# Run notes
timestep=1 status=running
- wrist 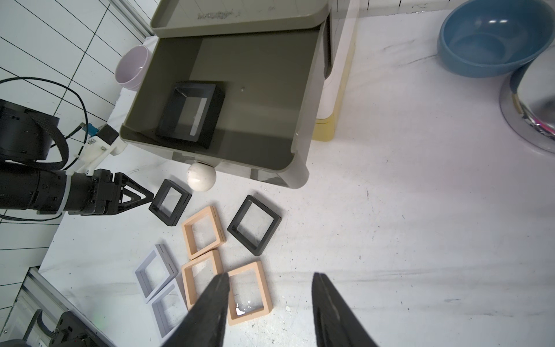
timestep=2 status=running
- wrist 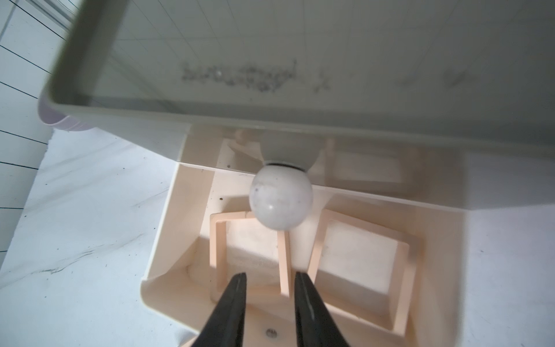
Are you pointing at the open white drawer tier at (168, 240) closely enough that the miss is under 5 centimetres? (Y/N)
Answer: N.
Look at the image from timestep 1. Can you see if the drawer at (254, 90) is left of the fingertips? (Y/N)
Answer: Y.
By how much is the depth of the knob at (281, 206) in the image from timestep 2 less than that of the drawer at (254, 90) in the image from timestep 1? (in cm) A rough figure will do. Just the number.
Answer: 15
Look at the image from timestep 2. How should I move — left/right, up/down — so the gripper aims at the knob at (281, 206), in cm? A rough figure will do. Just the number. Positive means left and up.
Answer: 0, 4
